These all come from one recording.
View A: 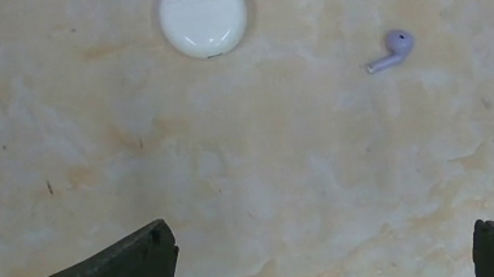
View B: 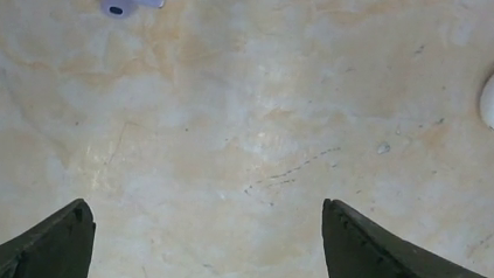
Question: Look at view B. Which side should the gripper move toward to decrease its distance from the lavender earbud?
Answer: left

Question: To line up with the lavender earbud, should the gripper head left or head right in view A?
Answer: right

